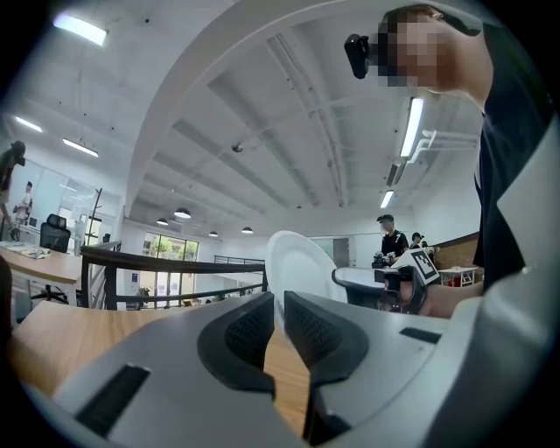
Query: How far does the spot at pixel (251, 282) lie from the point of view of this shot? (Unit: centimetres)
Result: 746.8 centimetres
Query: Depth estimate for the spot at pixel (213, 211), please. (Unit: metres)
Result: 7.146 metres
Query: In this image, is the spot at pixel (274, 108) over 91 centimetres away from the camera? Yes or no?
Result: yes
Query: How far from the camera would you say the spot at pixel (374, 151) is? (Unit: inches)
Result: 104.1 inches
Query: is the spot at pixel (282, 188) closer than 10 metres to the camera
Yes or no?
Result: yes
